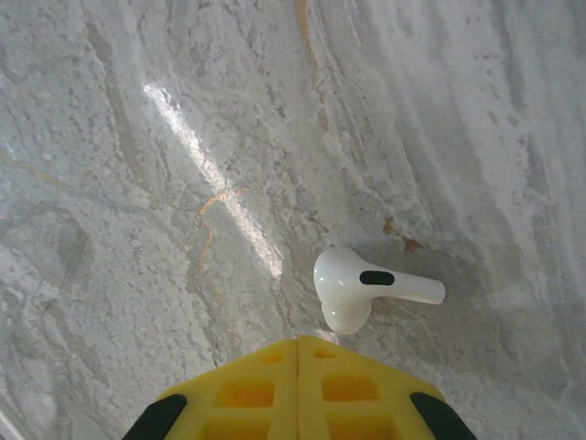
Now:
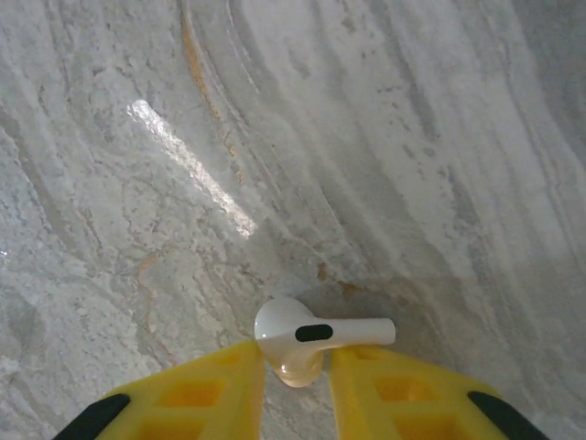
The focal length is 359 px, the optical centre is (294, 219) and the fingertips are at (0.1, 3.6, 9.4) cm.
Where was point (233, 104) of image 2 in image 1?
[333, 54]
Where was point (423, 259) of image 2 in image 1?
[488, 223]
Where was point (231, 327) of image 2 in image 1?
[286, 273]
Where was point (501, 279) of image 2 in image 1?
[559, 249]
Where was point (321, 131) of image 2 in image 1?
[413, 89]
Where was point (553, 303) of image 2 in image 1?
out of view
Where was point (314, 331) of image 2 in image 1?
[377, 276]
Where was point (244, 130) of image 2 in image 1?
[339, 80]
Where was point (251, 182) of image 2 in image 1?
[335, 131]
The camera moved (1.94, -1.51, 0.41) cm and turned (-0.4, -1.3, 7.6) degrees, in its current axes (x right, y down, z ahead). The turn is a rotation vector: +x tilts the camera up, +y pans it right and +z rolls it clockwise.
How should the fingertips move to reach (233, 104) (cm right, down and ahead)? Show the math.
Same point in image 1: (333, 54)
Lens distortion: small
With the camera's turn undone = (333, 54) rotated by (0.4, 1.3, -7.6) degrees = (319, 46)
Parallax in x = 319 - 233 = 86 px
Pixels from centre = 319 - 294 = 25 px
Depth = (focal length * move right - pixels from centre * move ahead) / parallax = (359 * 1.94 - 25 * 0.41) / 86 = (696.46 - 10.25) / 86 = 686.21 / 86 = 8.0 cm
Right of the camera = (x - centre x) * depth / focal length = (233 - 294) * 8.0 / 359 = -1.4 cm
Down from the camera = (y - centre y) * depth / focal length = (104 - 219) * 8.0 / 359 = -2.6 cm
Offset = (right, down, depth) - fingertips = (-1.4, -2.6, 8.0) - (0.1, 3.6, 9.4) = (-1.5, -6.2, -1.4) cm
If I closed now, would that point be between the fingertips? no
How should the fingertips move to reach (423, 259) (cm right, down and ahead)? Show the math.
Same point in image 1: (488, 223)
Lens distortion: small
With the camera's turn undone = (488, 223) rotated by (0.4, 1.3, -7.6) degrees = (497, 194)
Parallax in x = 497 - 423 = 74 px
Pixels from centre = 497 - 294 = 203 px
Depth = (focal length * move right - pixels from centre * move ahead) / parallax = (359 * 1.94 - 203 * 0.41) / 74 = (696.46 - 83.23) / 74 = 613.23 / 74 = 8.3 cm
Right of the camera = (x - centre x) * depth / focal length = (423 - 294) * 8.3 / 359 = 3.0 cm
Down from the camera = (y - centre y) * depth / focal length = (259 - 219) * 8.3 / 359 = 0.9 cm
Offset = (right, down, depth) - fingertips = (3.0, 0.9, 8.3) - (0.1, 3.6, 9.4) = (2.9, -2.7, -1.1) cm
If I closed now, would that point be between the fingertips? no
